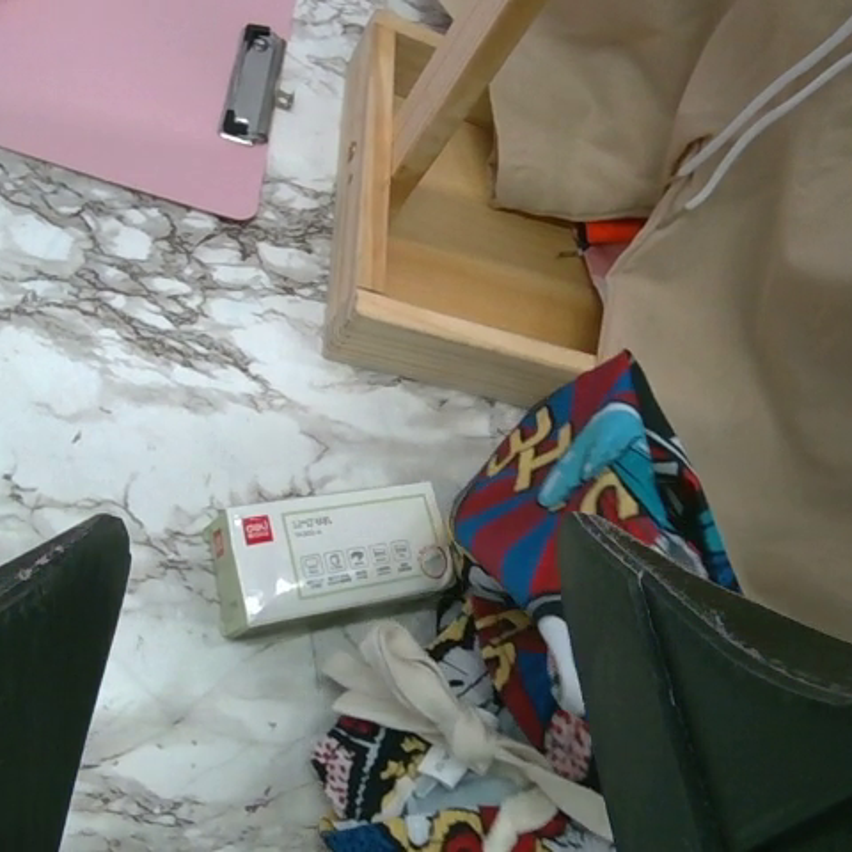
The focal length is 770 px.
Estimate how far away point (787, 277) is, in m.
0.43
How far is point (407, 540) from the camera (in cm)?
38.0
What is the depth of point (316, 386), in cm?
43.2
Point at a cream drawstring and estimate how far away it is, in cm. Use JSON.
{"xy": [400, 696], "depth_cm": 30.8}
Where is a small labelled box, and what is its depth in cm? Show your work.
Pixel: (300, 545)
Edges: (320, 495), (339, 611)
Apparent size = sqrt((339 - 320)**2 + (611 - 495)**2) = 118 px
Actual size ~ 5.5 cm
Distance = focal length * actual size / apparent size = 770 * 5.5 / 118 = 35.9 cm
